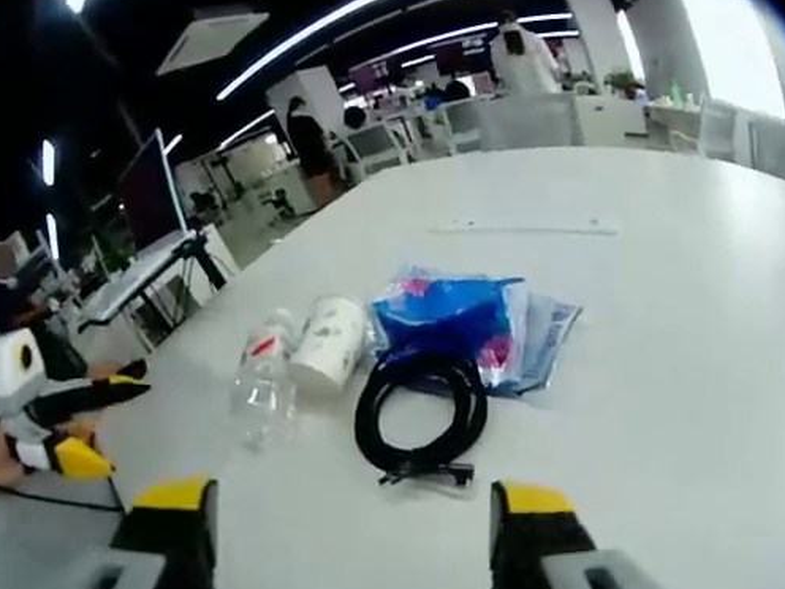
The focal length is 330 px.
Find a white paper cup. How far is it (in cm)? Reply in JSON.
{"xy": [326, 357], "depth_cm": 28.0}
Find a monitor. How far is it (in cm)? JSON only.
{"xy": [151, 200], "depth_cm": 60.0}
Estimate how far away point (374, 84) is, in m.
2.736
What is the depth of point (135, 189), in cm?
63.0
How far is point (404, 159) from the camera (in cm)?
256.2
